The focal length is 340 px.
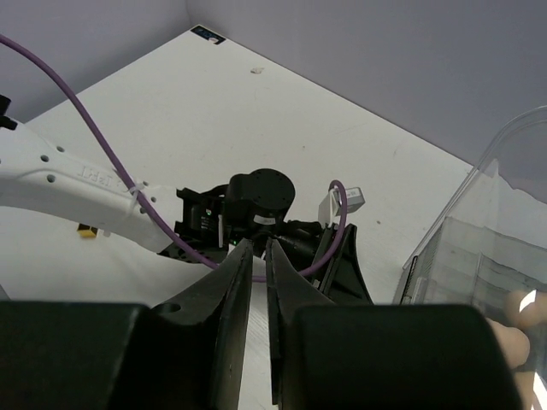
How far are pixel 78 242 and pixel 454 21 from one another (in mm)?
684

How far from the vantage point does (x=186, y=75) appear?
0.79 metres

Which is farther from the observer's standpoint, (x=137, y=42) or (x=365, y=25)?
(x=137, y=42)

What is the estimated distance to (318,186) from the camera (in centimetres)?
60.1

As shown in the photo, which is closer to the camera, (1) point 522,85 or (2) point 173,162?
(1) point 522,85

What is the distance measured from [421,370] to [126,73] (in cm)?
92.5

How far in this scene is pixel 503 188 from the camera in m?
0.32

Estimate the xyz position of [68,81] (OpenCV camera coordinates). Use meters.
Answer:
(-0.482, -0.303, 0.778)

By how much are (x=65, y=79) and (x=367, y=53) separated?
67.5cm

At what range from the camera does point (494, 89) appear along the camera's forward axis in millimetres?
511

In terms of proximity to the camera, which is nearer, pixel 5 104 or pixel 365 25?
pixel 5 104

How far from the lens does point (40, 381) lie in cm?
3.0

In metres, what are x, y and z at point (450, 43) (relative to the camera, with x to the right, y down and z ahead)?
(0.273, -0.257, 0.509)

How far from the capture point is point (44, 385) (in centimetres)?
3.0

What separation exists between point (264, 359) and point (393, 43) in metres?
0.55

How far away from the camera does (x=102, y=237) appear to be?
1.835 ft

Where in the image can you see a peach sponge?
(513,333)

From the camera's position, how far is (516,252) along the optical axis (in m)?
0.35
